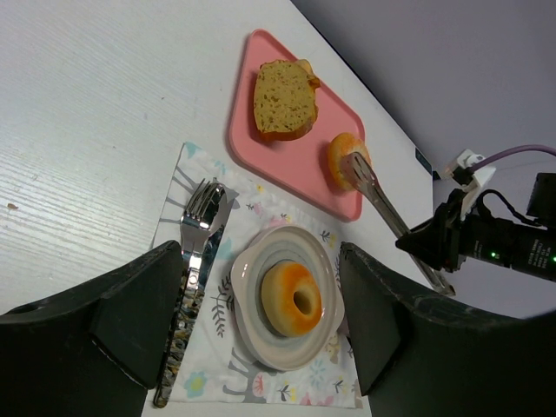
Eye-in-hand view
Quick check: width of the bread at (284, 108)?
Approximately 8.2 cm.

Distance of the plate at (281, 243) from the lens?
That's 46.2 cm.

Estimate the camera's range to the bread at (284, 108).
45.4 cm.

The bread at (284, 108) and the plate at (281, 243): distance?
Roughly 18.1 cm.

